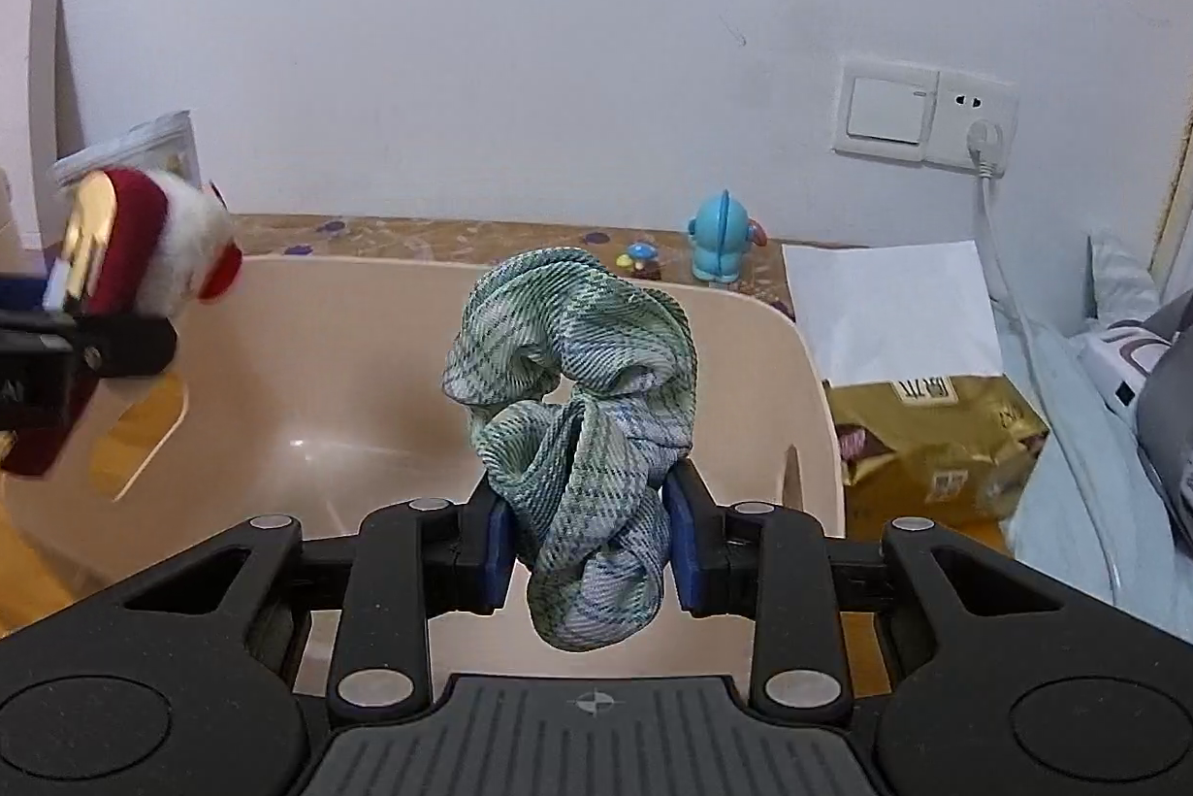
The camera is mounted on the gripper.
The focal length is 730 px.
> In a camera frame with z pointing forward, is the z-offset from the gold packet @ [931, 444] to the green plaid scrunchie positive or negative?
Negative
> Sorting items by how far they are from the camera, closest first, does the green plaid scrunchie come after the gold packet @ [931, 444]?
No
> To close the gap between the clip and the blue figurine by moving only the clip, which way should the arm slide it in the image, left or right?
Right
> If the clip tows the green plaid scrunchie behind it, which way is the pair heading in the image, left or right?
Left
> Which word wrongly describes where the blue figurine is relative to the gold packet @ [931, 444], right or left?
Right
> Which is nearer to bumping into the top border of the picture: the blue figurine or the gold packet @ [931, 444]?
The blue figurine
